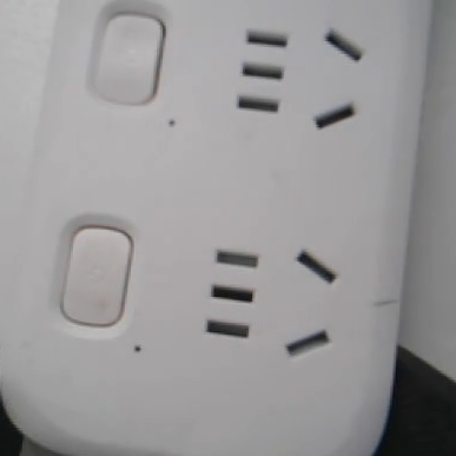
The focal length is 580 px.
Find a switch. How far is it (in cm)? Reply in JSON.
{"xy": [101, 250], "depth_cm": 10.0}
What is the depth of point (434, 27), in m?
0.138
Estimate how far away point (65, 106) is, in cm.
10.5
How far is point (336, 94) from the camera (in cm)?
10.4
